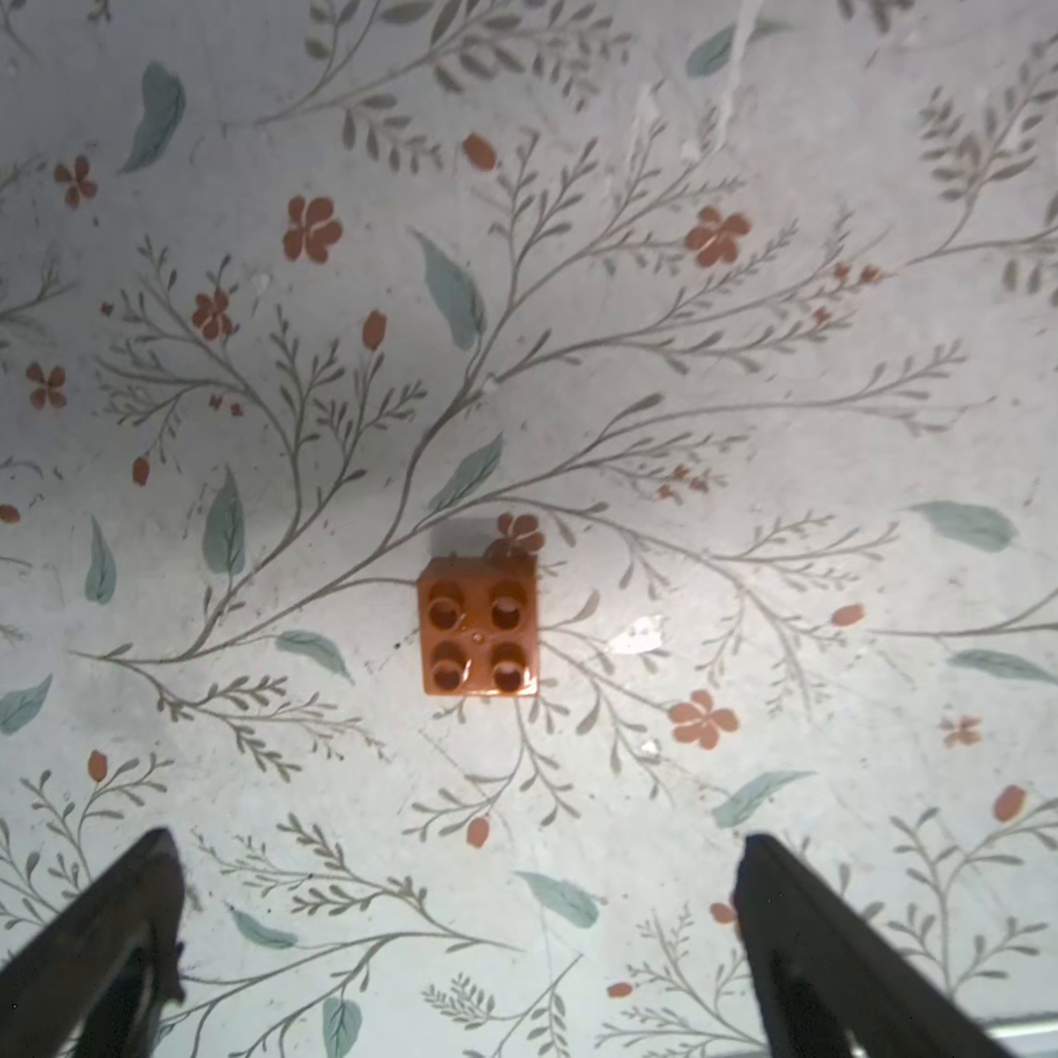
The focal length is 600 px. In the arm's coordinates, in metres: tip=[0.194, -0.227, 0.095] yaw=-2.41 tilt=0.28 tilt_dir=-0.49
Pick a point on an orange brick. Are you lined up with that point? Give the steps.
Orange brick: pixel (480, 629)
Spot straight below the gripper: (500, 687)
Gap right in the picture ≈ -0.006 m
Gap up in the picture ≈ 0.015 m
Picture right, in the arm's axes = (cos(yaw), sin(yaw)) = (cos(-2.41), sin(-2.41)) = (-0.744, -0.668)
Picture up, in the arm's axes = (-sin(yaw), cos(yaw)) = (0.668, -0.744)
Move = gap right × picture right + gap up × picture up = -0.006 × (-0.744, -0.668) + 0.015 × (0.668, -0.744) = (0.014, -0.007) m
Target = tip + move = (0.194, -0.227) + (0.014, -0.007) = (0.208, -0.234) m
Distance to move = √(0.014² + (-0.007)²) = 0.016 m
Lined up (within 0.02 m)? 0.016 < 0.02, so yes
